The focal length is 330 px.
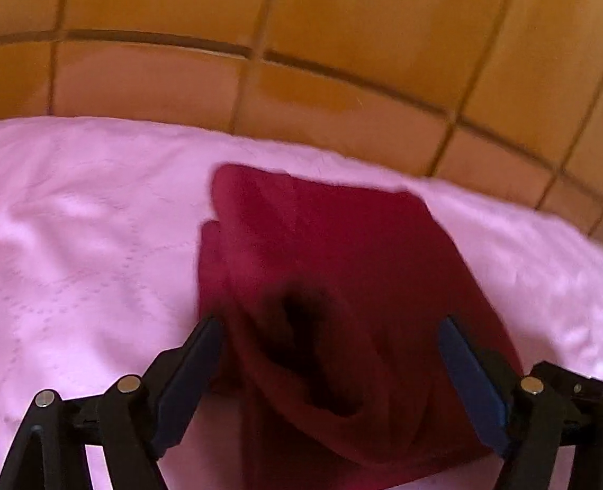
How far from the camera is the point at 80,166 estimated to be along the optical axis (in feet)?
1.01

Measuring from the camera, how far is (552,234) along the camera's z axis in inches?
22.38

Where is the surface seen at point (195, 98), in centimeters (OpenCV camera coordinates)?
(-17.9, -23.9, 47.8)

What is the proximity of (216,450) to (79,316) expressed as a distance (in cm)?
12.5

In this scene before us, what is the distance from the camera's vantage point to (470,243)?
0.41 m

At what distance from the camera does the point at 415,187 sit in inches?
19.50

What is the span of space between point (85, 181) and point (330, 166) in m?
0.33

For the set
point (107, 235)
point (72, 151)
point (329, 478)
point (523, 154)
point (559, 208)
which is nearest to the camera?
point (329, 478)

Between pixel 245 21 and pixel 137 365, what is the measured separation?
1.553ft

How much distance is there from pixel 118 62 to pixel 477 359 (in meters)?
0.59

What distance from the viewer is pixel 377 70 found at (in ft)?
1.55

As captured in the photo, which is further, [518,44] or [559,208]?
[559,208]

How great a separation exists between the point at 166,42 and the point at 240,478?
0.55 metres

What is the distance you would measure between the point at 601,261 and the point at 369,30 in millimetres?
792

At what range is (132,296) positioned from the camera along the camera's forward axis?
0.696 ft

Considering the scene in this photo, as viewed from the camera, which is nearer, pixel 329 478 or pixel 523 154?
pixel 329 478

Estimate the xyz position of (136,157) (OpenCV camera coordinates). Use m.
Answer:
(-0.204, -0.105, 0.352)

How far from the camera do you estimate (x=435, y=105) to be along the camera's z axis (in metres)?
0.51

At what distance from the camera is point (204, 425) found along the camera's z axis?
15.8 centimetres

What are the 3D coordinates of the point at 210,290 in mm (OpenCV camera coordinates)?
(-65, 33, 227)

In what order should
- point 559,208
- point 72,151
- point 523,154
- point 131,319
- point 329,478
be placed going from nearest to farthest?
1. point 329,478
2. point 131,319
3. point 72,151
4. point 523,154
5. point 559,208

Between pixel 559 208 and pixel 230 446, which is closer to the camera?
pixel 230 446

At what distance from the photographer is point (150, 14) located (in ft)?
1.22
